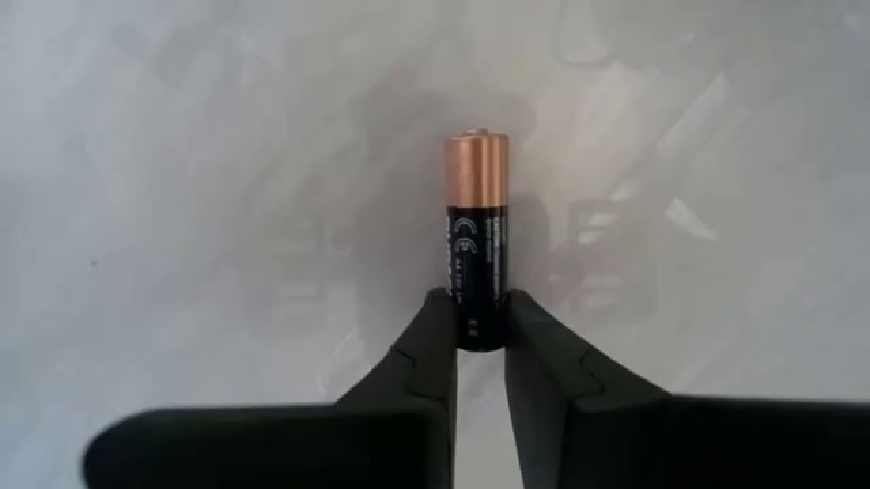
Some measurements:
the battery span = 5 centimetres
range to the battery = 9 centimetres
